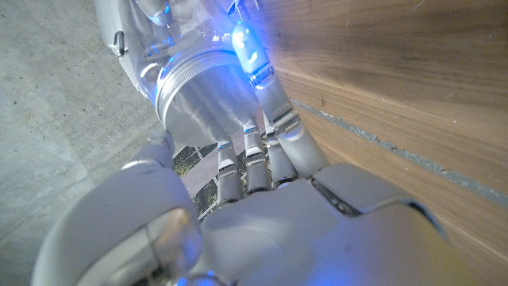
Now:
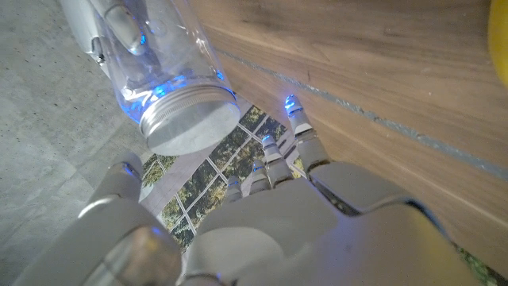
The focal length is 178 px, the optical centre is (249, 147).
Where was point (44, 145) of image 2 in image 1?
[65, 146]
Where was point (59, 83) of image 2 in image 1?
[91, 91]
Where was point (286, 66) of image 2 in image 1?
[300, 91]
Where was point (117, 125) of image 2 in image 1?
[134, 135]
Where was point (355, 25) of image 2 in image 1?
[371, 49]
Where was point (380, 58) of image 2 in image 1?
[398, 83]
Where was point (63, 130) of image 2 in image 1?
[85, 134]
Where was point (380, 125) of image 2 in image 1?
[398, 156]
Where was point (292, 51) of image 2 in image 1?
[307, 76]
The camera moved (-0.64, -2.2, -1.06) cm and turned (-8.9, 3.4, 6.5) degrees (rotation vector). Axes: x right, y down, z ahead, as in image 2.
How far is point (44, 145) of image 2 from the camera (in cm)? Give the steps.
In image 1: (65, 146)
Lens distortion: small
Without the rotation = (65, 146) rotated by (8.9, -3.4, -6.5) degrees = (40, 140)
Shift in y = 140 - 145 = -5 px, too small to triangulate
Depth ≈ 76.5 cm
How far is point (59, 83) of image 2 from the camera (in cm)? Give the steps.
In image 1: (91, 91)
Lens distortion: small, but non-square pixels can throw off triangulation
Depth ≈ 69.9 cm
